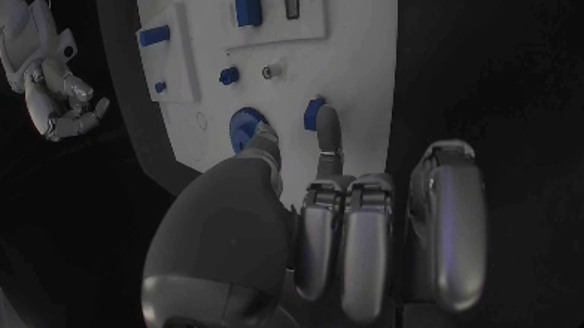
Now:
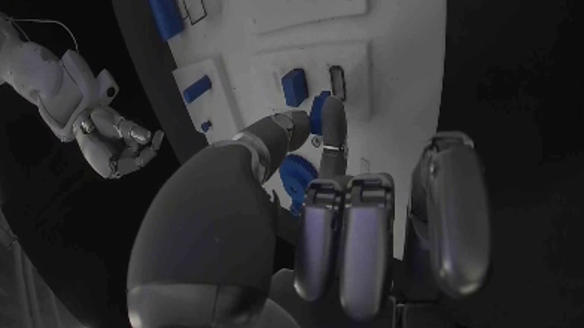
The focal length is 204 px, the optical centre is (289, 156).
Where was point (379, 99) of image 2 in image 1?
[333, 14]
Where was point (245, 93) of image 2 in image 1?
[201, 41]
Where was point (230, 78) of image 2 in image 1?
[189, 27]
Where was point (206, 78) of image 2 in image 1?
[166, 26]
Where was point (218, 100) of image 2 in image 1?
[174, 53]
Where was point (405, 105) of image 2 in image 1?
[361, 16]
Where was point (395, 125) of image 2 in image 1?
[352, 43]
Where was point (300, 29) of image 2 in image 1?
out of view
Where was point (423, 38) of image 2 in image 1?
out of view
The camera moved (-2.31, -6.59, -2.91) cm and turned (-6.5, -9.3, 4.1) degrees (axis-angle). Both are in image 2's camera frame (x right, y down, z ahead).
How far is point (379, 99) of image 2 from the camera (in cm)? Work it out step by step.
In image 1: (333, 14)
Lens distortion: too large to triangulate
Depth: about 14.7 cm
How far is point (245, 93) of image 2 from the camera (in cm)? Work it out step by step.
In image 1: (201, 41)
Lens distortion: too large to triangulate
Depth: about 24.9 cm
